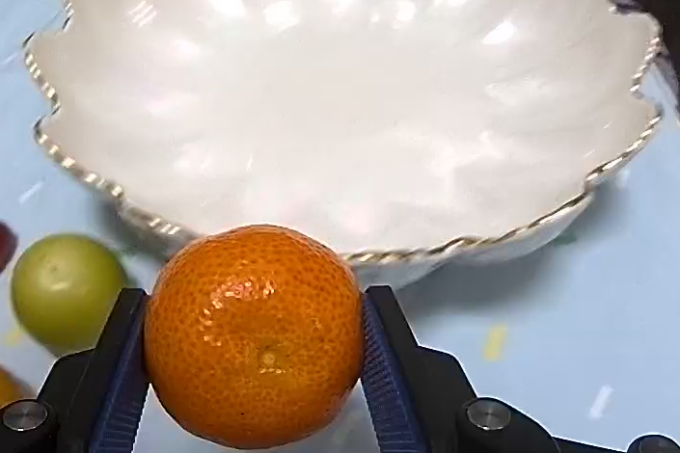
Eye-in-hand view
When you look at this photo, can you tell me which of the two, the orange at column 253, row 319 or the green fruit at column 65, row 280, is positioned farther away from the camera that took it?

green fruit

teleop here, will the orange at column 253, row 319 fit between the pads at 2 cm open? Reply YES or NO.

NO

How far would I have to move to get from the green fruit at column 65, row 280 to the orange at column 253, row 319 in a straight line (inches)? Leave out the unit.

4.8

